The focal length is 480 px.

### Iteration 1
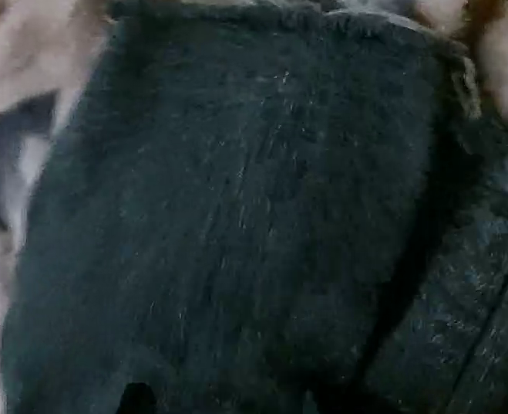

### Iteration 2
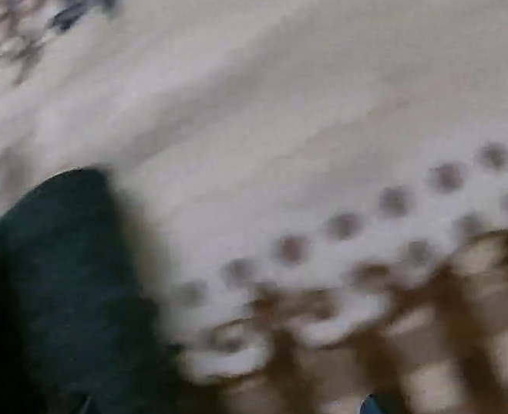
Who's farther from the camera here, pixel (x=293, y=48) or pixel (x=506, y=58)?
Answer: pixel (x=293, y=48)
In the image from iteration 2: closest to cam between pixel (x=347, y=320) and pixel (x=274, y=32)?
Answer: pixel (x=347, y=320)
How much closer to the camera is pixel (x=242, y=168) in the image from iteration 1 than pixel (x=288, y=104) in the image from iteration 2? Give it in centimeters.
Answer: 5.8 cm
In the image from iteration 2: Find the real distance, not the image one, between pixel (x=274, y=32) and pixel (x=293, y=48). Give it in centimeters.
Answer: roughly 1.1 cm
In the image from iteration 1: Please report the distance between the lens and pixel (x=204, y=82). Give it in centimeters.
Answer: roughly 11.9 cm
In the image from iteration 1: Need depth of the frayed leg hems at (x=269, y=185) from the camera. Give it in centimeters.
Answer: roughly 10.7 cm
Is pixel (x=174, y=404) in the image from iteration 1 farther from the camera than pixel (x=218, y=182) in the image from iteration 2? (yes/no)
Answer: no
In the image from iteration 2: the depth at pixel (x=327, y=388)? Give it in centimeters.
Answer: roughly 14.9 cm
